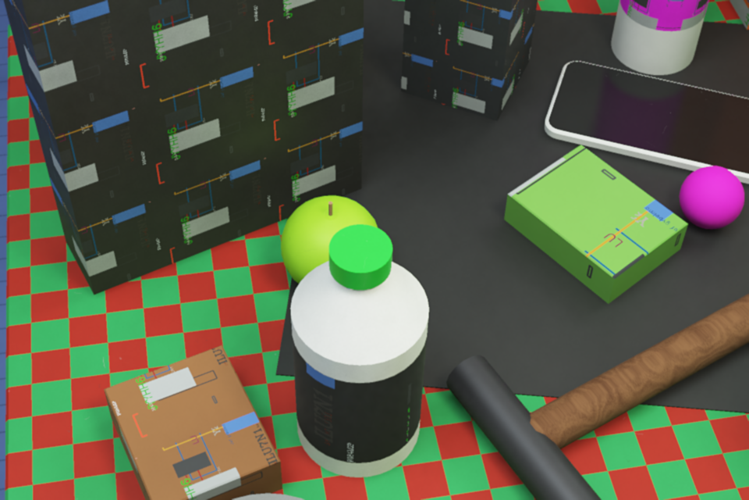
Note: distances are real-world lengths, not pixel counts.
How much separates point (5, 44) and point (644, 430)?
1.36 metres

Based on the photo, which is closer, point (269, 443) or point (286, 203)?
point (269, 443)

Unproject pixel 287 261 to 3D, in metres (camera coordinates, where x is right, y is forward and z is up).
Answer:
(-0.051, 0.753, -0.007)

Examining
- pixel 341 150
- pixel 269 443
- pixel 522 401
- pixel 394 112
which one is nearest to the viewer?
pixel 269 443

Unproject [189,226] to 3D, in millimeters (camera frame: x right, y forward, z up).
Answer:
(-112, 774, 14)

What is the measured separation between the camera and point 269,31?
696mm

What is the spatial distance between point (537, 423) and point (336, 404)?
118 mm

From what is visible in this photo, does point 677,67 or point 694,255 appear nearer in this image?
point 694,255

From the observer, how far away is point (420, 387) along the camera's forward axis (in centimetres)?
66.9

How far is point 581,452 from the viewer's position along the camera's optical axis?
0.71m

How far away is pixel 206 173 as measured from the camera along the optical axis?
0.75m

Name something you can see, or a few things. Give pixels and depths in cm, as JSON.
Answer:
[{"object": "ball", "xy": [711, 197], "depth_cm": 78.8}]

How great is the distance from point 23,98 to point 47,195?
0.10 metres

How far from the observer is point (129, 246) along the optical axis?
29.90 inches

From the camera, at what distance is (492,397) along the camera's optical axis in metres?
0.70

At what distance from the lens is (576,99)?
0.88m

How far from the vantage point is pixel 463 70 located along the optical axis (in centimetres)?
85.6

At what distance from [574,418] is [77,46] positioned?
326mm
